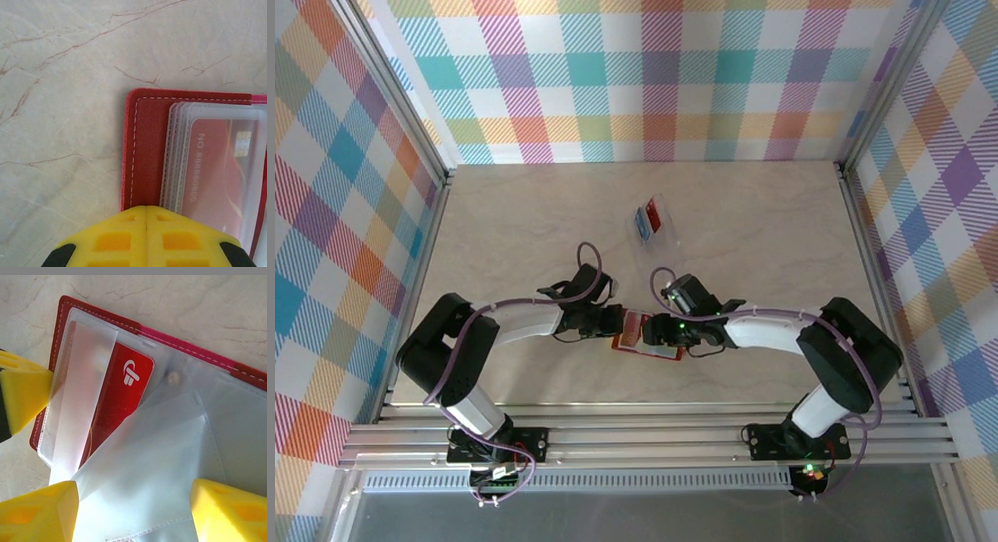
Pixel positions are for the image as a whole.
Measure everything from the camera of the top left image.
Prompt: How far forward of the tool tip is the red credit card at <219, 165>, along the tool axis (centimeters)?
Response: 1.9 centimetres

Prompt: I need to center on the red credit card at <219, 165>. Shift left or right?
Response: right

